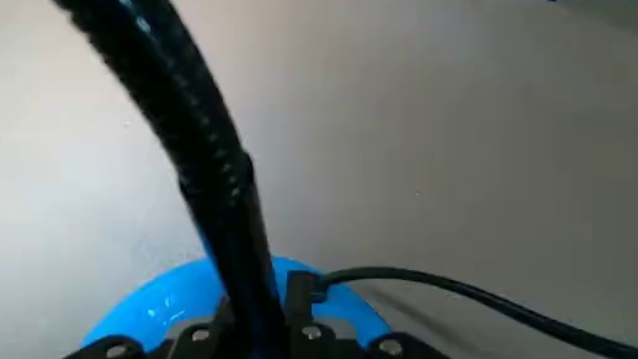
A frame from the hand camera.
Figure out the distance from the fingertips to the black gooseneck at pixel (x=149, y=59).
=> The distance from the fingertips to the black gooseneck at pixel (x=149, y=59) is 4.7 in.
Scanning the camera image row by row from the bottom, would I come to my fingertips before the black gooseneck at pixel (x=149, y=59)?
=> Yes.
